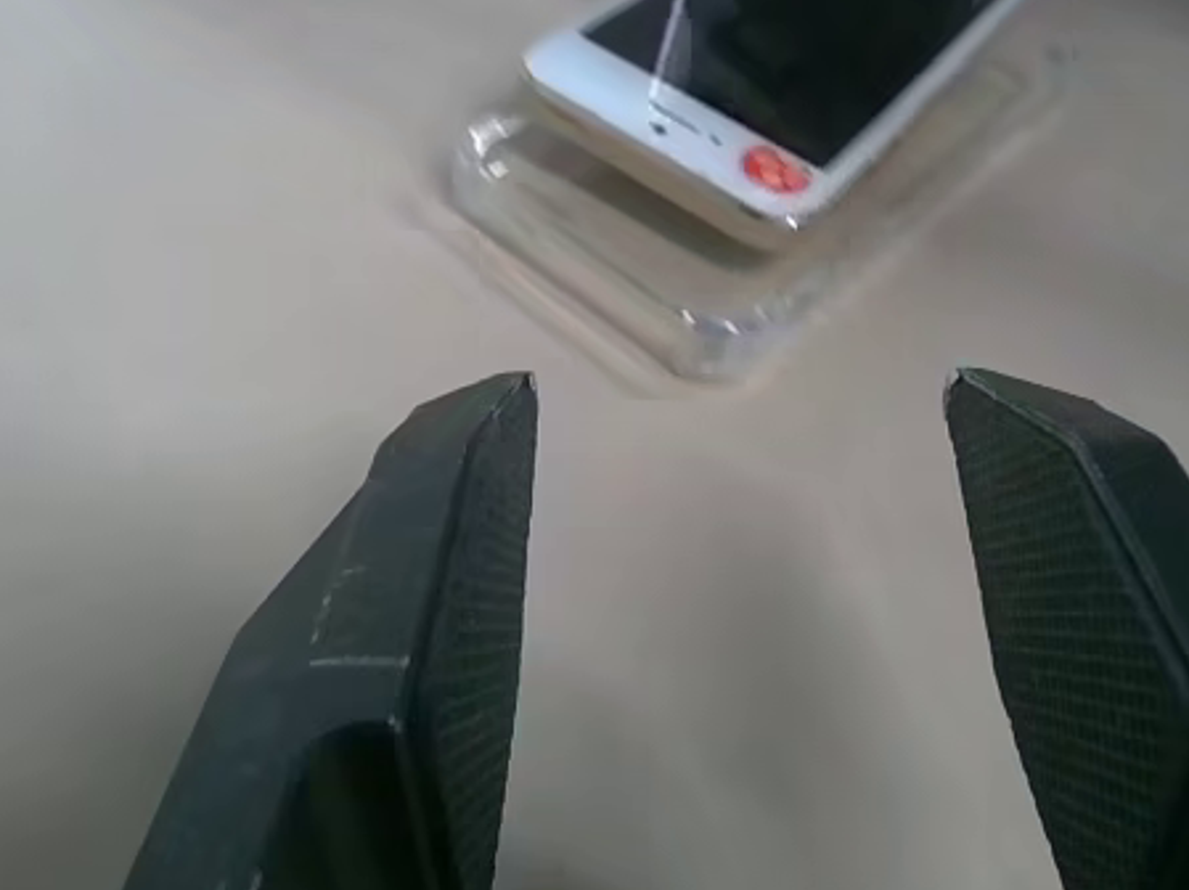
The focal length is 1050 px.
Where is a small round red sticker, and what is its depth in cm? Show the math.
Pixel: (769, 170)
Endpoints: (745, 154), (804, 189)
Span in pixels = √((804 - 745)² + (189 - 154)²) = 69 px
Actual span ≈ 1.1 cm
Depth = focal length · actual span / span in pixels = 1050 · 1.1 / 69 = 16.7 cm
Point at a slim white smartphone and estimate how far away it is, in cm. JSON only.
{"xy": [750, 78], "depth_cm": 17.8}
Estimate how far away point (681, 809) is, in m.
0.11
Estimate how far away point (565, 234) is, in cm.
17.1
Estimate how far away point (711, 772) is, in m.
0.11
